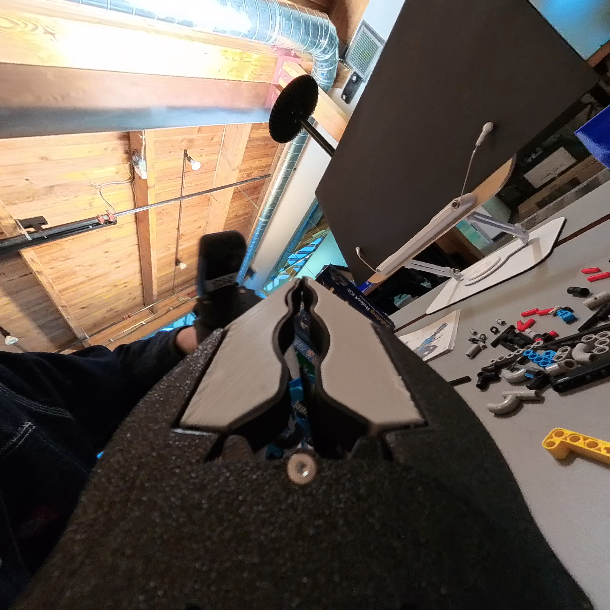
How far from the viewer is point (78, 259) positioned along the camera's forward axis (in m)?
3.34

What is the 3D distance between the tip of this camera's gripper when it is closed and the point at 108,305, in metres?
5.66

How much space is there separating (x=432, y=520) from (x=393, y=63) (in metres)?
0.57

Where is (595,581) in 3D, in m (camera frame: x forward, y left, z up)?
(0.099, -0.113, -0.107)

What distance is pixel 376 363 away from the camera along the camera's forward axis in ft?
0.26

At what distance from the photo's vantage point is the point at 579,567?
10.5cm

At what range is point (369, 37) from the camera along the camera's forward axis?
3.04m

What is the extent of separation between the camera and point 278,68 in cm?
254.1

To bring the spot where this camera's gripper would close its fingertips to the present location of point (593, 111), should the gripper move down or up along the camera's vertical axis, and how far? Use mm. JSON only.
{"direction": "up", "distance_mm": 2033}

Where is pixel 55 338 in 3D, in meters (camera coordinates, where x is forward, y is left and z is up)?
(4.274, 4.173, -0.565)

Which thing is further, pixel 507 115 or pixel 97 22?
pixel 97 22

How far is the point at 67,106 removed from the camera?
61.03 inches

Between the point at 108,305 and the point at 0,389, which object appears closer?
the point at 0,389

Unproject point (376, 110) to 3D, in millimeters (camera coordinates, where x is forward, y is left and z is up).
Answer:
(455, -126, 347)

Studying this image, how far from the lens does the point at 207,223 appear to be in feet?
15.47

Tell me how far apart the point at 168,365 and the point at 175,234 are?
4.58 m

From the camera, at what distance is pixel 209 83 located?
2.15 m

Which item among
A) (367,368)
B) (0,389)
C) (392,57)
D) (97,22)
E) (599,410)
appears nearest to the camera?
(367,368)

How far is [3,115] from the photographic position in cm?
118.3

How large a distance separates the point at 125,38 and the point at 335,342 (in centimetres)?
250.1

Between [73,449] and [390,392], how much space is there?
0.43 meters

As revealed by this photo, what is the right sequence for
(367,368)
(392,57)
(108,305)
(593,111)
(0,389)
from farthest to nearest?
1. (108,305)
2. (593,111)
3. (392,57)
4. (0,389)
5. (367,368)

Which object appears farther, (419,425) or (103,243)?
(103,243)

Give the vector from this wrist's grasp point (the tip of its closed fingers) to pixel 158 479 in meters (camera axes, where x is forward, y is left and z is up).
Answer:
(-0.099, 0.030, -0.052)

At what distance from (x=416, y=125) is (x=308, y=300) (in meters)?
0.42

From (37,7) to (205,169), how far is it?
96.19 inches

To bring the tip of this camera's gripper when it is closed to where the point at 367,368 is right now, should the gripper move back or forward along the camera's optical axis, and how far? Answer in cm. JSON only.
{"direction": "back", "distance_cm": 7.3}
